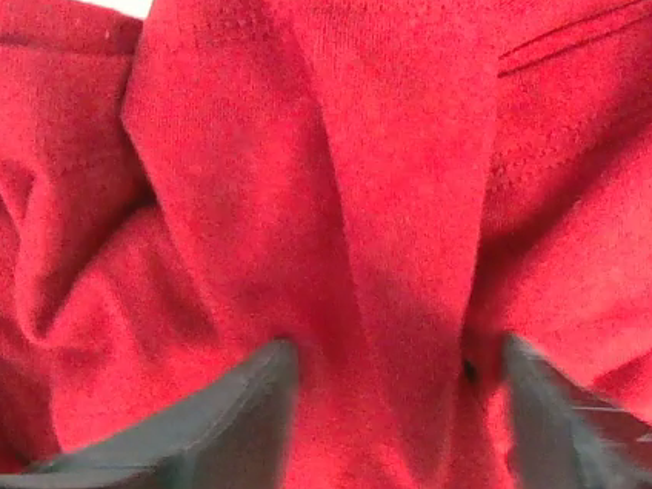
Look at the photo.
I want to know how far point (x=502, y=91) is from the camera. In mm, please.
It's 145 mm away.
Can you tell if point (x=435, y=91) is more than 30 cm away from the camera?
no
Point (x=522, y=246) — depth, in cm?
14.5 cm.
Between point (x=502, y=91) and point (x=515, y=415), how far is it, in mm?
They're about 78 mm apart.
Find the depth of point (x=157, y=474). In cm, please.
The depth is 7.0 cm.
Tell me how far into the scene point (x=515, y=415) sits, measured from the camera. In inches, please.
Its depth is about 4.8 in.
